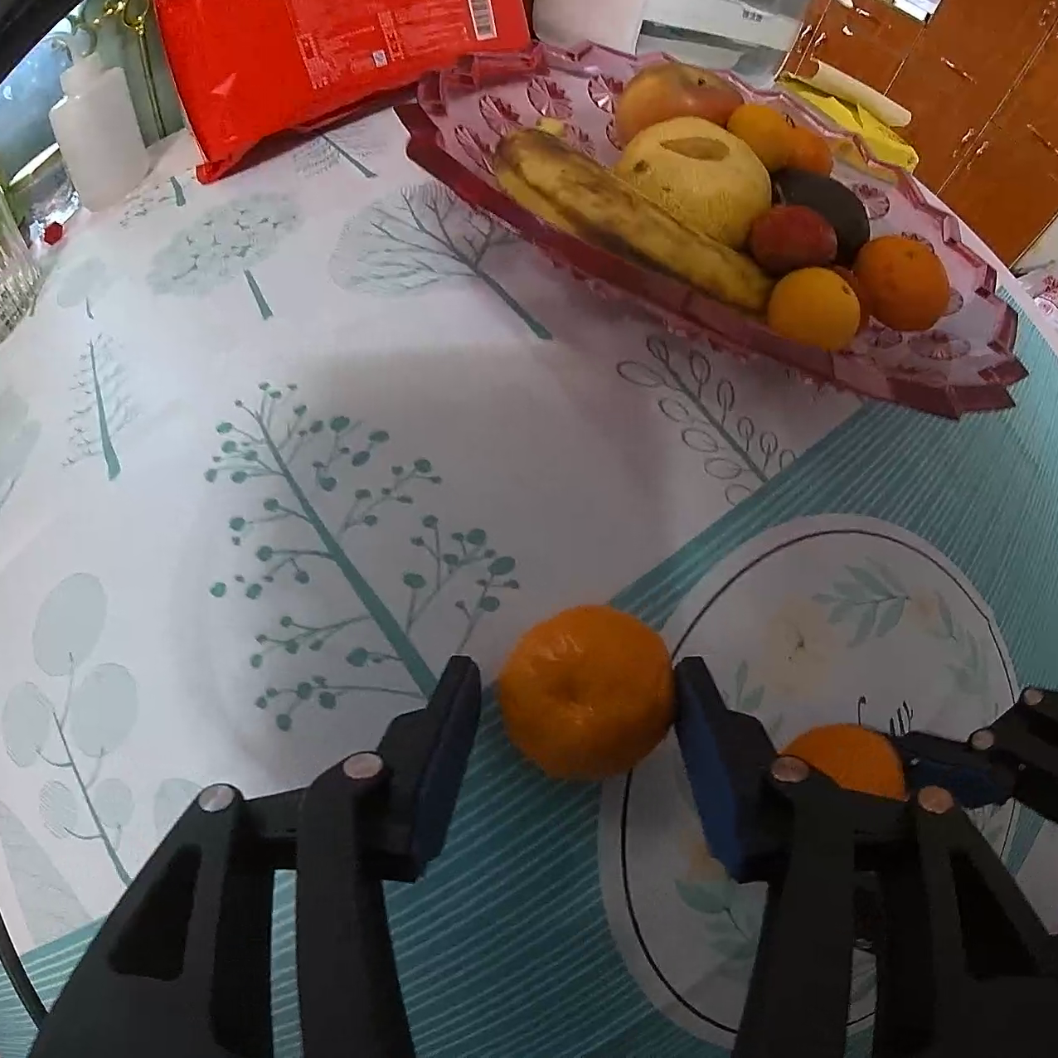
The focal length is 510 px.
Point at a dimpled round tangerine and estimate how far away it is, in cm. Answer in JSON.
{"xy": [586, 691], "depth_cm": 10.2}
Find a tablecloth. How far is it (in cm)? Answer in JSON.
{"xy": [240, 395], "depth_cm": 14.8}
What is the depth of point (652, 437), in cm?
16.7
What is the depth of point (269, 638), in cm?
12.4
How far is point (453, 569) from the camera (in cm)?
14.0
